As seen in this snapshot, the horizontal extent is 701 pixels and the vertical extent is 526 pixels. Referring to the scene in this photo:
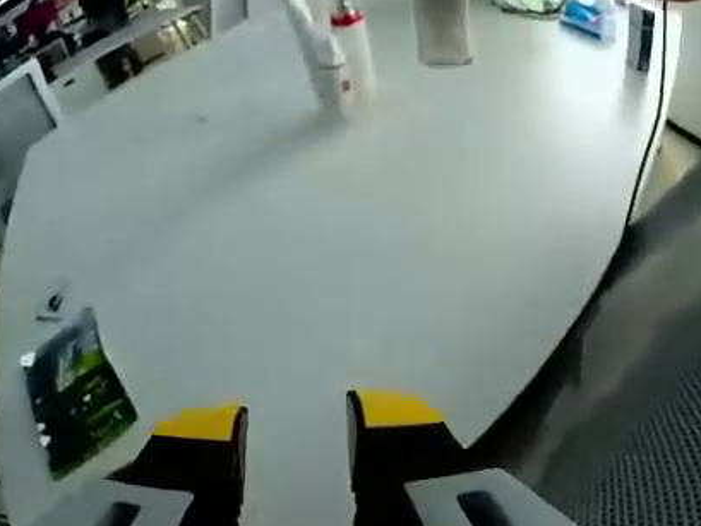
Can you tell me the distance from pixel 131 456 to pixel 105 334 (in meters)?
0.13

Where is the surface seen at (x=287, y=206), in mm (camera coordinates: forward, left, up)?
(359, 64, 57)

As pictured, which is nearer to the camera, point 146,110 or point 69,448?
point 69,448

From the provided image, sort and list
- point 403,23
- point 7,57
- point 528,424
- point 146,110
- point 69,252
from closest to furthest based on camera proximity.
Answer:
point 528,424, point 69,252, point 146,110, point 403,23, point 7,57

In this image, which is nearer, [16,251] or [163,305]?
[163,305]

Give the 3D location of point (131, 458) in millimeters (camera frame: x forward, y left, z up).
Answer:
(212, 159, -156)

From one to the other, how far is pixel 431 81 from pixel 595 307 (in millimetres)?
398

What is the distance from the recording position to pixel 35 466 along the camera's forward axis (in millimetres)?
196

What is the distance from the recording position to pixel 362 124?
435 millimetres

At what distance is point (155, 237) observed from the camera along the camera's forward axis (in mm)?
362

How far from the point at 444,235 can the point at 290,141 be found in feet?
0.79

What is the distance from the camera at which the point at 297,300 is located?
0.29 meters

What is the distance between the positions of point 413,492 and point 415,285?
0.733 ft

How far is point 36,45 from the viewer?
2.61m

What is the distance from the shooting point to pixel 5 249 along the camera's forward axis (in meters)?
0.41

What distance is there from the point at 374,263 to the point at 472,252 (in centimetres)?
8.3

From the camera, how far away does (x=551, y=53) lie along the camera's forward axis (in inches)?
20.61

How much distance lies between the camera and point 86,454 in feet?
0.69

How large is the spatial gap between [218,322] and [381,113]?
0.33 metres

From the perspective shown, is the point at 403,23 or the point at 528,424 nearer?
the point at 528,424

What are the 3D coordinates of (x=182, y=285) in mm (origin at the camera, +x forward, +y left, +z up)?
(314, 156, -23)

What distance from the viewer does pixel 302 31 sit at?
1.186 feet

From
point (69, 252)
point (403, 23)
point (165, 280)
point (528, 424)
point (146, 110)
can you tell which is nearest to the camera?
point (528, 424)
